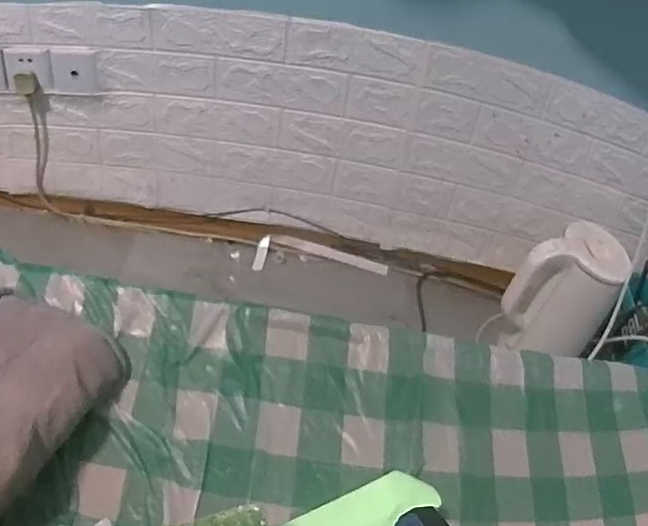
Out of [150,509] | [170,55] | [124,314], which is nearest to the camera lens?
[150,509]

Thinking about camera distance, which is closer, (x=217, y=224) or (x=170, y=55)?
(x=170, y=55)

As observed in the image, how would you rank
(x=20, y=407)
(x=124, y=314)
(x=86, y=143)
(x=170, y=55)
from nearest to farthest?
(x=20, y=407)
(x=124, y=314)
(x=170, y=55)
(x=86, y=143)

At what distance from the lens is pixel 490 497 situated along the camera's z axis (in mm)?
368

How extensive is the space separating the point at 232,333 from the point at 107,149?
2.124ft

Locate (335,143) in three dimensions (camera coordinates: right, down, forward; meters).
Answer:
(0.023, -0.186, 0.900)

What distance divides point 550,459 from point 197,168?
0.733 meters

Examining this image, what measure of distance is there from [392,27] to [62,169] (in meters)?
0.614

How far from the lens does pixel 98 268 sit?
93.2cm

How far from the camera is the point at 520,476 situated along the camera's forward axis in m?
0.383

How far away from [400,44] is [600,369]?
0.526 meters

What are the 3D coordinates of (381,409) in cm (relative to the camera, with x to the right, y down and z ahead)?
(4.2, 9.9, 39.4)

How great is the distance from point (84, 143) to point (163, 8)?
29.1 centimetres

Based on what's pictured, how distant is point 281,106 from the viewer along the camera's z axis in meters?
0.863

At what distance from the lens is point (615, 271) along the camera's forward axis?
0.777 m

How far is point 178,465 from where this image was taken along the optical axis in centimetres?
33.5

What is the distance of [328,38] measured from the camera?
30.89 inches

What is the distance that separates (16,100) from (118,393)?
2.365ft

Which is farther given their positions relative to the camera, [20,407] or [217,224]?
[217,224]

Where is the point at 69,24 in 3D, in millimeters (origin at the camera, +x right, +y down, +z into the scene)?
(-356, -376, 770)

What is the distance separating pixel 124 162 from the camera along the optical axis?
94.0 cm

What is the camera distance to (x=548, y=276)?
31.74 inches

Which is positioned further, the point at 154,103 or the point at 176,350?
the point at 154,103
